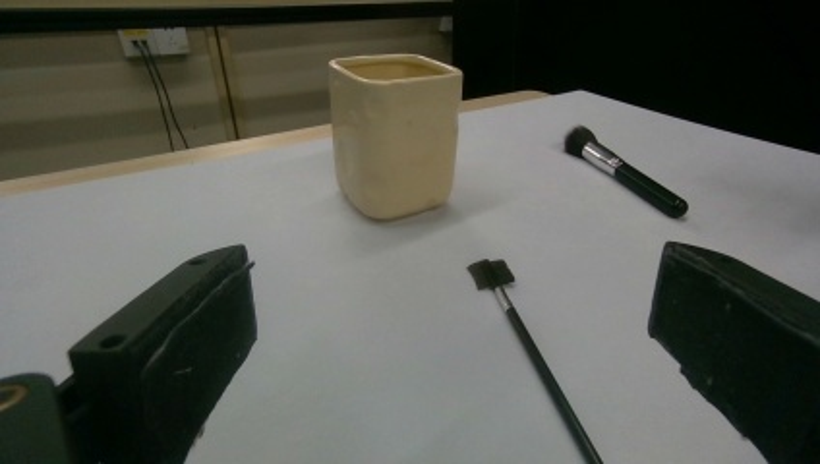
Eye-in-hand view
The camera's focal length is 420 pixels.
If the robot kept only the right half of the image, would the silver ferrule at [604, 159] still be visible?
yes
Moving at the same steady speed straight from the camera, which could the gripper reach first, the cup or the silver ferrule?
the cup
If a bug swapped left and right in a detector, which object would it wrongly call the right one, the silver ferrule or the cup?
the cup
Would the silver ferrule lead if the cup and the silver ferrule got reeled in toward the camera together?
no
